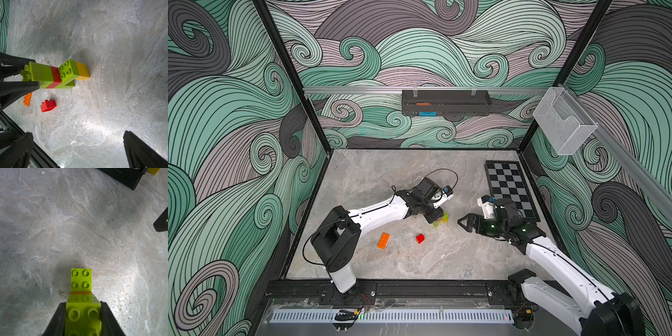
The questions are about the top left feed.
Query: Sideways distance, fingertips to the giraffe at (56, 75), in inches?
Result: left 1.7
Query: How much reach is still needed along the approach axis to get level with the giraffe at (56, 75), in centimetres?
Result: 11.1
